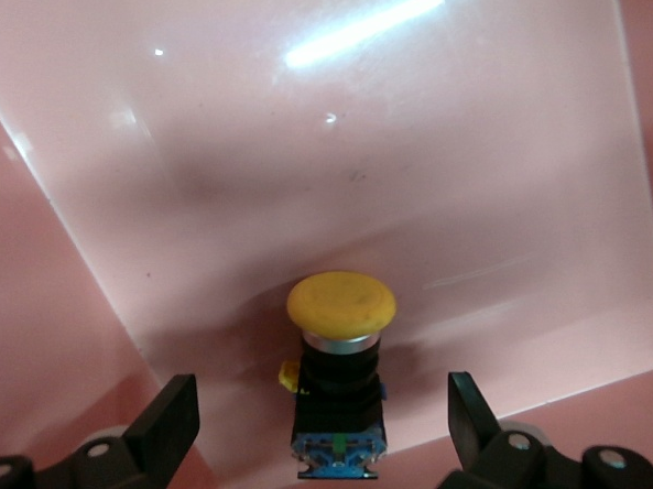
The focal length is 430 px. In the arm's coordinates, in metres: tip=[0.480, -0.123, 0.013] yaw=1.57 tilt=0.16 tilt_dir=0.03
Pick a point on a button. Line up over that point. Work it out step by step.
Button: at (339, 371)
Spot straight below the gripper: (323, 381)
Offset right in the picture: about 0.006 m
Offset up in the picture: about 0.008 m
Picture right, in the arm's axes = (cos(yaw), sin(yaw)) = (cos(1.57), sin(1.57)) = (0.001, 1.000)
Picture up, in the arm's axes = (-sin(yaw), cos(yaw)) = (-1.000, 0.001)
Move = offset right * picture right + offset up * picture up = 0.006 * (0.001, 1.000) + 0.008 * (-1.000, 0.001) = (-0.008, 0.006) m
Target = tip + move = (0.480, -0.123) + (-0.008, 0.006) = (0.472, -0.117) m
Distance to move = sqrt((-0.008)^2 + 0.006^2) = 0.010 m
Lined up before the move (within 0.02 m)? 0.010 < 0.02, so yes
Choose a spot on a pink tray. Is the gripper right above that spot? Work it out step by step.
Pink tray: at (383, 126)
Spot straight below the gripper: (323, 381)
Offset right in the picture: about 0.024 m
Offset up in the picture: about 0.095 m
Picture right, in the arm's axes = (cos(yaw), sin(yaw)) = (cos(1.57), sin(1.57)) = (0.001, 1.000)
Picture up, in the arm's axes = (-sin(yaw), cos(yaw)) = (-1.000, 0.001)
Move = offset right * picture right + offset up * picture up = 0.024 * (0.001, 1.000) + 0.095 * (-1.000, 0.001) = (-0.095, 0.024) m
Target = tip + move = (0.480, -0.123) + (-0.095, 0.024) = (0.385, -0.099) m
Distance to move = sqrt((-0.095)^2 + 0.024^2) = 0.098 m
Lined up (within 0.02 m)? 0.098 >= 0.02, so no
